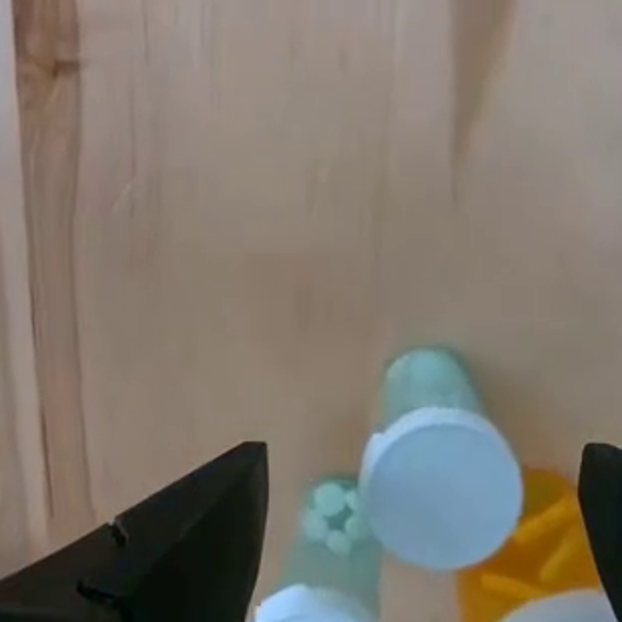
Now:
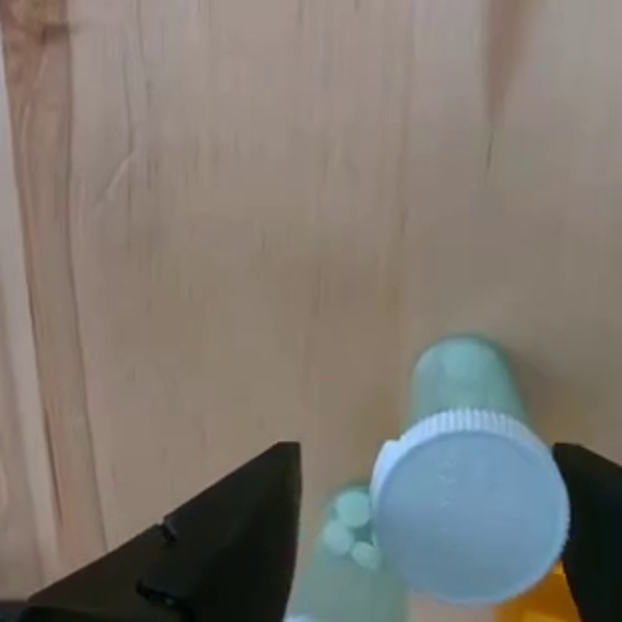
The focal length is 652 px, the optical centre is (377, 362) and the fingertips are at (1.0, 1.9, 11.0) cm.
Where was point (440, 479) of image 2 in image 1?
[420, 465]
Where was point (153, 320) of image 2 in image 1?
[148, 328]
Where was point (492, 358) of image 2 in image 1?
[454, 365]
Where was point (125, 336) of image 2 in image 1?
[121, 341]
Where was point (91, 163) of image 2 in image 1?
[96, 186]
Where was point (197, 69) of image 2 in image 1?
[198, 103]
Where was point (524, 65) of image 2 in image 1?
[488, 107]
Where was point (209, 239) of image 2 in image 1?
[203, 257]
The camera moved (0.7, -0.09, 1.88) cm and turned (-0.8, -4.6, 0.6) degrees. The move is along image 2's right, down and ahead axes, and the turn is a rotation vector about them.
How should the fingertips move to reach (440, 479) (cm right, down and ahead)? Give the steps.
In image 1: (420, 465)
Lens distortion: small
Corrected for the turn = (420, 465) rotated by (0.8, 4.6, -0.6) degrees = (474, 456)
Shift in x = 474 - 440 = 34 px
Pixels from centre = 474 - 377 = 97 px
Depth = (focal length * move right - pixels from centre * move ahead) / shift = (652 * 0.7 - 97 * 1.88) / 34 = (456.4 - 182.36) / 34 = 274.04 / 34 = 8.1 cm
Right of the camera = (x - centre x) * depth / focal length = (440 - 377) * 8.1 / 652 = 0.8 cm
Down from the camera = (y - centre y) * depth / focal length = (479 - 362) * 8.1 / 652 = 1.5 cm
Offset = (right, down, depth) - fingertips = (0.8, 1.5, 8.1) - (1.0, 1.9, 11.0) = (-0.2, -0.4, -2.9) cm
Would closing now pinch that exact spot? maybe
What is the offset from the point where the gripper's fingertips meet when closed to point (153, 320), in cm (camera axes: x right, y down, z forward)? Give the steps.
In image 1: (148, 328)
Lens distortion: small
Corrected for the turn = (148, 328) rotated by (0.8, 4.6, -0.6) degrees = (205, 322)
Shift in x = 205 - 153 = 52 px
Pixels from centre = 205 - 377 = -172 px
Depth = (focal length * move right - pixels from centre * move ahead) / shift = (652 * 0.7 - (-172) * 1.88) / 52 = (456.4 - (-323.36)) / 52 = 779.76 / 52 = 15.0 cm
Right of the camera = (x - centre x) * depth / focal length = (153 - 377) * 15.0 / 652 = -5.2 cm
Down from the camera = (y - centre y) * depth / focal length = (320 - 362) * 15.0 / 652 = -1.0 cm
Offset = (right, down, depth) - fingertips = (-5.2, -1.0, 15.0) - (1.0, 1.9, 11.0) = (-6.2, -2.9, 4.0) cm
Would closing now pinch that exact spot? no
